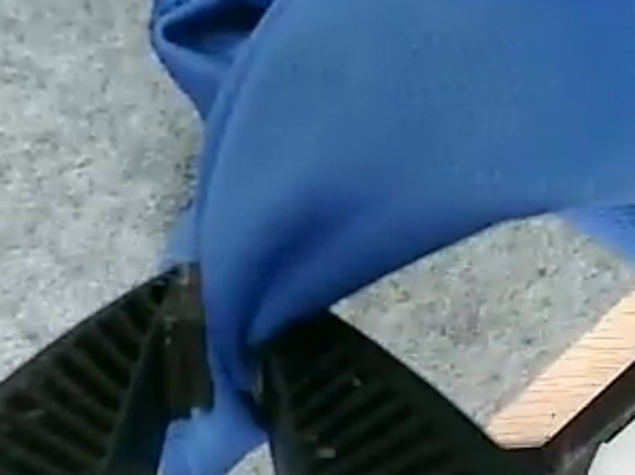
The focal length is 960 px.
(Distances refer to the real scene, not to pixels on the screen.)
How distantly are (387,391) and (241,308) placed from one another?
0.076 feet

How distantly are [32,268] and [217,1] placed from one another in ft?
0.193

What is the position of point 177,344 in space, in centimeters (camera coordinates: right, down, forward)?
(-1.7, 1.3, 11.9)

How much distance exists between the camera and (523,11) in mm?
129

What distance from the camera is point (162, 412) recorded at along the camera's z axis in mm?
118

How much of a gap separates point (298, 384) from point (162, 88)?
5.7 cm

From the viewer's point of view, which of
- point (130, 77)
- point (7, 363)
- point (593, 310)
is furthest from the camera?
point (593, 310)

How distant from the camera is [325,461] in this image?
0.099 m

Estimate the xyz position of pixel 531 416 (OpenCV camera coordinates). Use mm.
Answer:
(46, 38, 217)

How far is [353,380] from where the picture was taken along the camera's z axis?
0.363 ft

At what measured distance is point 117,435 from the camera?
0.325 ft

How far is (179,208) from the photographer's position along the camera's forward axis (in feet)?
0.525

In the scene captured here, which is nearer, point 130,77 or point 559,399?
point 130,77

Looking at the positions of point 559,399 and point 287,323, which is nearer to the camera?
point 287,323

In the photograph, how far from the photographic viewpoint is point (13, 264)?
6.23 inches

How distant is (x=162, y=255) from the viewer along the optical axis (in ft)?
0.540

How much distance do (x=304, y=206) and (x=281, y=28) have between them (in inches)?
0.90

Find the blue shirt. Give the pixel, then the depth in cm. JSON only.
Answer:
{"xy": [561, 9], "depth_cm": 13.2}
